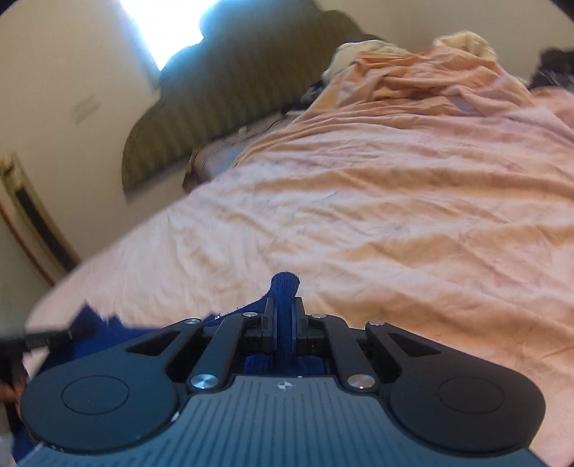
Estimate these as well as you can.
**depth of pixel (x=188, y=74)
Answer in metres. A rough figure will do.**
Roughly 1.10 m from the viewpoint.

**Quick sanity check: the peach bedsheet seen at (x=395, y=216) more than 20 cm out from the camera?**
Yep

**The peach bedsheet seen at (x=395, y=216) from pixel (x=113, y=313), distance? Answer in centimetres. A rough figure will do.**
39 cm

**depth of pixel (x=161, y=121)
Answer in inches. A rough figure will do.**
Approximately 45 in.

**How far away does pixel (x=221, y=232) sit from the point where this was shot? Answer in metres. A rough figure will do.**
Maybe 0.38 m.

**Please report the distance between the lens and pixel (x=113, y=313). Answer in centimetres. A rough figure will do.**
Its depth is about 32 cm.

